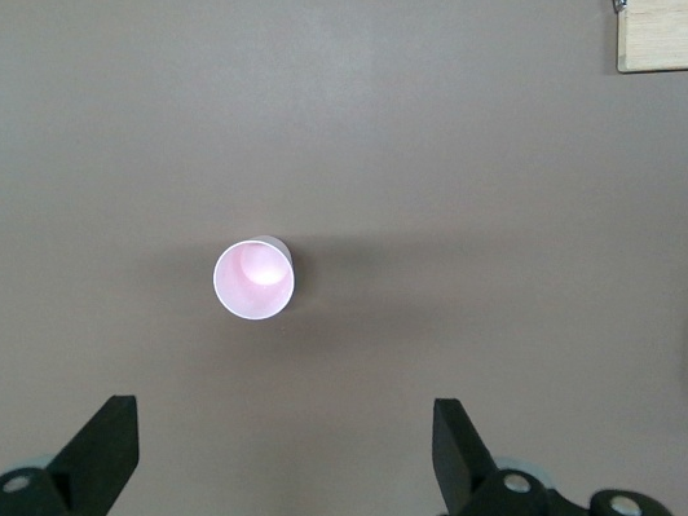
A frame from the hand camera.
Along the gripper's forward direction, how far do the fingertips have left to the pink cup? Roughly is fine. 380 mm
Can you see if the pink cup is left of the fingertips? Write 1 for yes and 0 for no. 1
